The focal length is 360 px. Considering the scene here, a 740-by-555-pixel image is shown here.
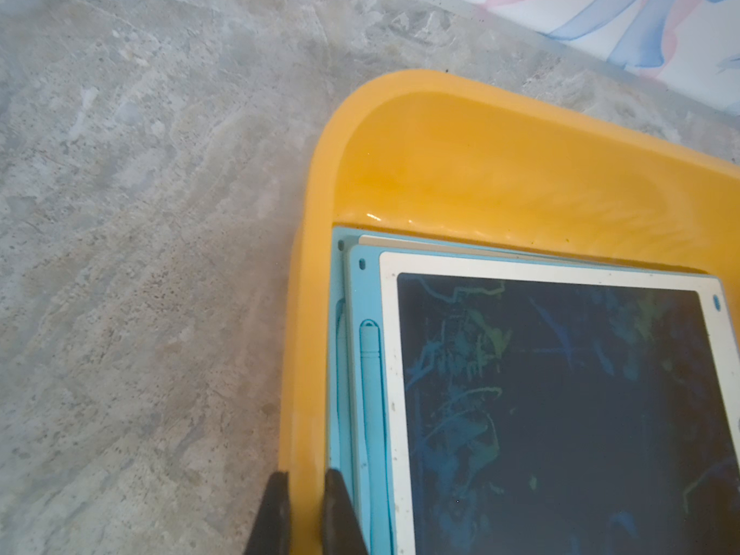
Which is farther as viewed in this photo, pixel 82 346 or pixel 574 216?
pixel 574 216

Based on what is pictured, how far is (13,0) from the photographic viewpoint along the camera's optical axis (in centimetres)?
12.7

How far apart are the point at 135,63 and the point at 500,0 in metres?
0.27

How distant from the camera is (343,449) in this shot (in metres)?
0.14

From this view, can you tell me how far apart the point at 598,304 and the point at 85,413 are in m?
0.24

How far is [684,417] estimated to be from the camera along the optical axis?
218 millimetres

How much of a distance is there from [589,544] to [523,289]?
106mm

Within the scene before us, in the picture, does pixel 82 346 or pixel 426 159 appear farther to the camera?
pixel 426 159

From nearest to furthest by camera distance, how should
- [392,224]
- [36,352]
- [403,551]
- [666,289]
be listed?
[36,352]
[403,551]
[392,224]
[666,289]

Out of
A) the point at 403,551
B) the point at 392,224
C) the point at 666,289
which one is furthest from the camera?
the point at 666,289

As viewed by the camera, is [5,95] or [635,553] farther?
[635,553]

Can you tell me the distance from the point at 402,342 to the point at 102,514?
0.410 feet

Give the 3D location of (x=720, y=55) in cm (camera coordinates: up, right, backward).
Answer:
(17.9, 29.4, -37.4)

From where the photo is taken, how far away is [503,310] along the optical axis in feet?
0.59

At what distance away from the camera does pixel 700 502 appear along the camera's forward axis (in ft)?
0.69

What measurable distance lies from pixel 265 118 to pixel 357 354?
11.4 cm

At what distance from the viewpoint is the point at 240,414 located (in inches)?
5.47

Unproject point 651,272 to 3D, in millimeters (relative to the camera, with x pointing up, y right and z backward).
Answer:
(3, 152, -234)

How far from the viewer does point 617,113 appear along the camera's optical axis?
0.32 meters

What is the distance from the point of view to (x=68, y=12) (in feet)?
0.45

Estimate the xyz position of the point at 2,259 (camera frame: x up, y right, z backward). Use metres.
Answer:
(0.006, -0.133, -0.110)

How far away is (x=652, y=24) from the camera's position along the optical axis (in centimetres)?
33.3

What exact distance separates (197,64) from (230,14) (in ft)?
0.11
